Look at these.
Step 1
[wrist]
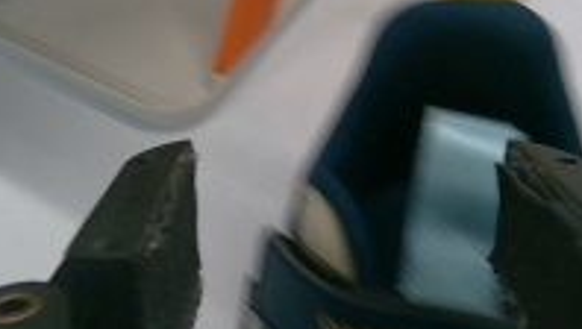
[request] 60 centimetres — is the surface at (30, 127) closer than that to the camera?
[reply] yes
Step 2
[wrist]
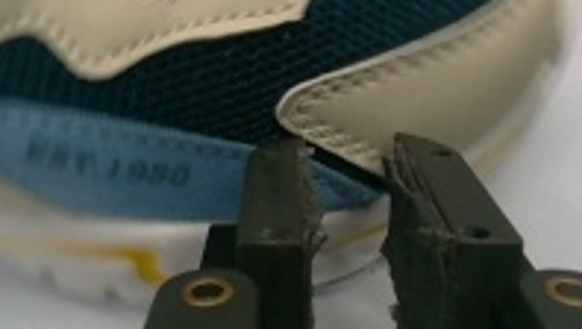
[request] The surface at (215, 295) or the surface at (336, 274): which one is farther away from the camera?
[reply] The surface at (336, 274) is more distant.
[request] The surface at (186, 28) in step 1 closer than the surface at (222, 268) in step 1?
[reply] no
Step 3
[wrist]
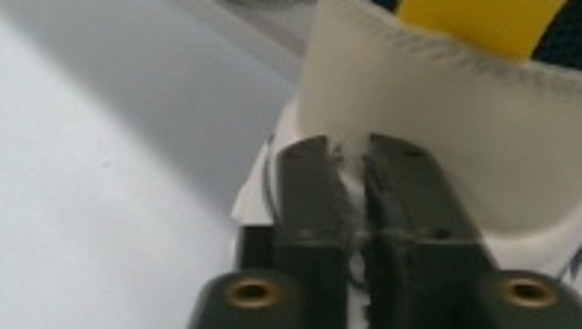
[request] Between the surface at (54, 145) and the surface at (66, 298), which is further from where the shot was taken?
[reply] the surface at (54, 145)
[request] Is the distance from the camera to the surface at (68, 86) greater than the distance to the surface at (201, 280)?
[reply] yes
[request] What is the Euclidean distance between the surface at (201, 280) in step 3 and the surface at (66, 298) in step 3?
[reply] Best guess: 3.7 centimetres.
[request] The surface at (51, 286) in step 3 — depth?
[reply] Looks like 17.5 centimetres.
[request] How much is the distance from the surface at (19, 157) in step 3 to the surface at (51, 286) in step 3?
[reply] That's roughly 4.9 centimetres.
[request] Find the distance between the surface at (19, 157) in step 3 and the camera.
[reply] 20.1 centimetres from the camera.
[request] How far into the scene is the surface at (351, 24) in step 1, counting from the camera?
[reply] About 30.8 centimetres.
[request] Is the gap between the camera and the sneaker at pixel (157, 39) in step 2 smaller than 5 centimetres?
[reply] no
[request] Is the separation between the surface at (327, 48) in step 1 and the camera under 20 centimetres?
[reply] no
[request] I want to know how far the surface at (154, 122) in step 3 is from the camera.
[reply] I'd say 20.7 centimetres.
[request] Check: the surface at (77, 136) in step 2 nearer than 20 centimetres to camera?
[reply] yes
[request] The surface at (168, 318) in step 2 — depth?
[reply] About 6.6 centimetres from the camera.
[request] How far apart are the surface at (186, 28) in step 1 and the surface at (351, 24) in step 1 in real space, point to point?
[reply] It's about 7.9 centimetres.
